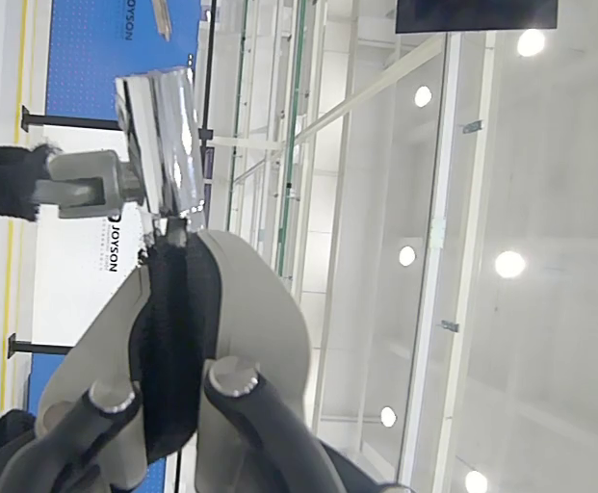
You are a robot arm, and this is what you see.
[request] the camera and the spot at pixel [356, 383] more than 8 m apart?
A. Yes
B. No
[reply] B. No
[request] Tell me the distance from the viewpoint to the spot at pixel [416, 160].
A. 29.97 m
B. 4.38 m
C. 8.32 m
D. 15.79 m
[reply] B. 4.38 m
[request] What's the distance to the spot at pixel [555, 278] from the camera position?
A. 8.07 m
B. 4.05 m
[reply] B. 4.05 m
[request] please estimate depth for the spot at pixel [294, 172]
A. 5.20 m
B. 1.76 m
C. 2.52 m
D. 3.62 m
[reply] A. 5.20 m
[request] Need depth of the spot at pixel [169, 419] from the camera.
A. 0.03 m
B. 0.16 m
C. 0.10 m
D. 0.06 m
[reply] C. 0.10 m
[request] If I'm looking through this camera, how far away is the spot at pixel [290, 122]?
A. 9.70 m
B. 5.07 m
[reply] B. 5.07 m
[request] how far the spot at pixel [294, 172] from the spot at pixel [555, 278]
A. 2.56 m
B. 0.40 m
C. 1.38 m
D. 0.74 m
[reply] A. 2.56 m
